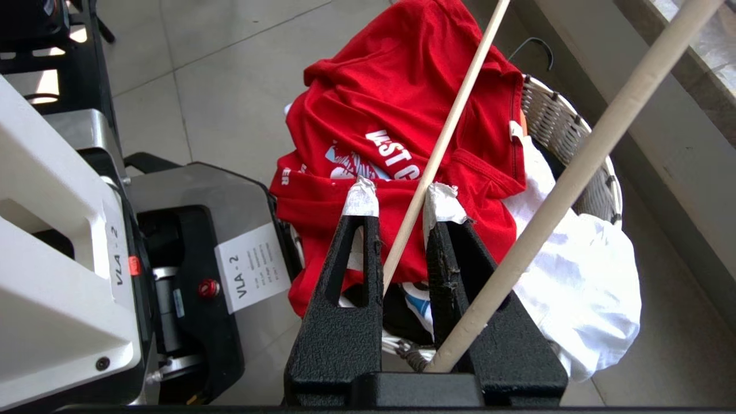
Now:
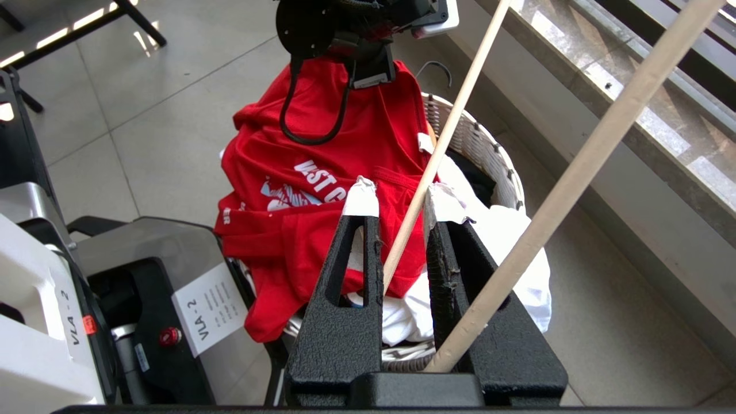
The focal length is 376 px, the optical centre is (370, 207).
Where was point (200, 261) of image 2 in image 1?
[247, 218]
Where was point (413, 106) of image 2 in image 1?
[508, 88]
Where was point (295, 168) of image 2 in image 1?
[367, 136]
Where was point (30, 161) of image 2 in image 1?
[97, 88]
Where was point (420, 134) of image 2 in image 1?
[511, 121]
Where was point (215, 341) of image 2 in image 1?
[252, 302]
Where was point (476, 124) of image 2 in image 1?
[577, 117]
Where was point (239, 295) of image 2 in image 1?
[282, 260]
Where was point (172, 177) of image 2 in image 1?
[227, 125]
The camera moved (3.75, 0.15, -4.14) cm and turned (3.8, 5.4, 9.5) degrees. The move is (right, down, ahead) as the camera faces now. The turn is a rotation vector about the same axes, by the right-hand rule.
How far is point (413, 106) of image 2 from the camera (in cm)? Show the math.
Match in image 1: (508, 88)
Lens distortion: small
Without the rotation = (508, 88) rotated by (-3.8, -5.4, -9.5) degrees = (449, 100)
Shift in x = 449 - 413 = 36 px
Pixels from centre = 449 - 370 = 79 px
Depth = (focal length × move right - pixels from centre × move ahead) / shift = (376 × 3.75 - 79 × (-4.14)) / 36 = (1410 - (-327.06)) / 36 = 1737.06 / 36 = 48.3 cm
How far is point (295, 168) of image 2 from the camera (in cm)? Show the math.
Match in image 1: (367, 136)
Lens distortion: small
Without the rotation = (367, 136) rotated by (-3.8, -5.4, -9.5) degrees = (322, 165)
Shift in x = 322 - 295 = 27 px
Pixels from centre = 322 - 370 = -48 px
Depth = (focal length × move right - pixels from centre × move ahead) / shift = (376 × 3.75 - (-48) × (-4.14)) / 27 = (1410 - 198.72) / 27 = 1211.28 / 27 = 44.9 cm
